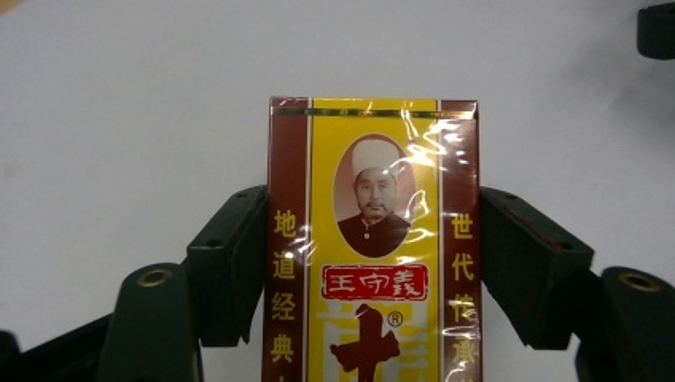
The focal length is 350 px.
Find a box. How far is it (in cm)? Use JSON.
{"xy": [373, 287], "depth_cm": 8.2}
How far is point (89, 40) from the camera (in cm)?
21.0
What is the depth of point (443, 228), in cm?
8.5
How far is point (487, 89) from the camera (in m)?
0.173
